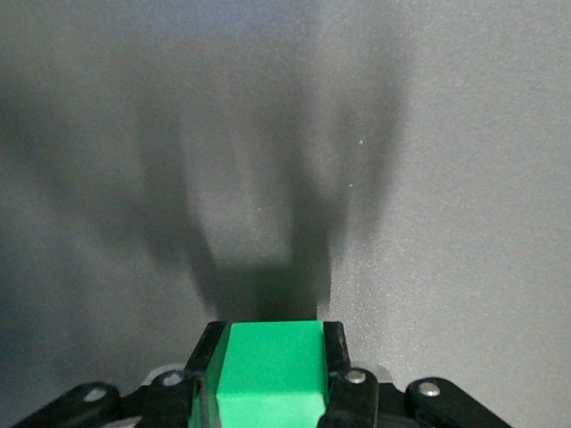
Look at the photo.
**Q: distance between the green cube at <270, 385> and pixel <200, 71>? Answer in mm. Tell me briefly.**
101 mm

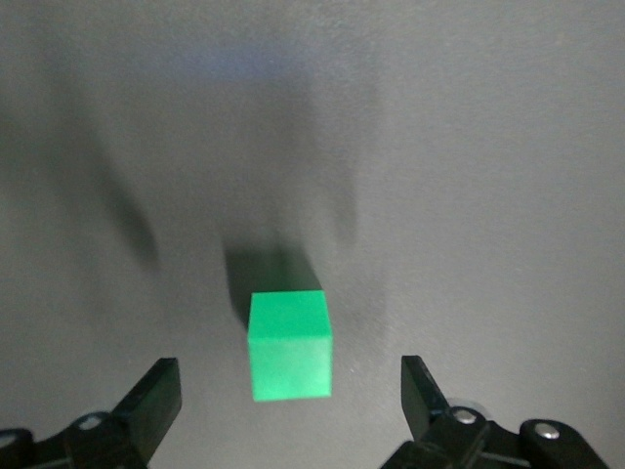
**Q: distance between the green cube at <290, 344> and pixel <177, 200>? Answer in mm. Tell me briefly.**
76 mm

